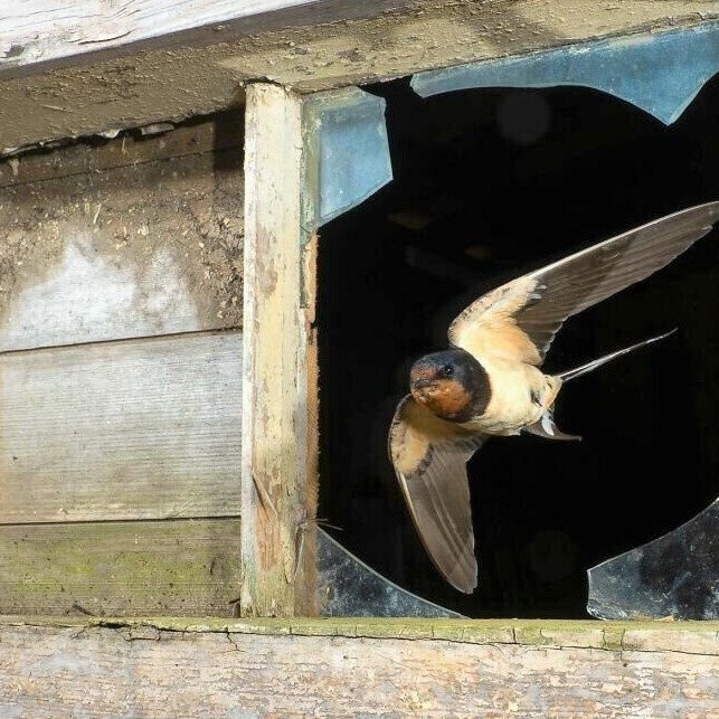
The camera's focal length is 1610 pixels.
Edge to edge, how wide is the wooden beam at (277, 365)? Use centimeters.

3.4

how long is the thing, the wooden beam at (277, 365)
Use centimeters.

28.9

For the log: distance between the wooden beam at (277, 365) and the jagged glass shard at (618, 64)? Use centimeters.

24.6

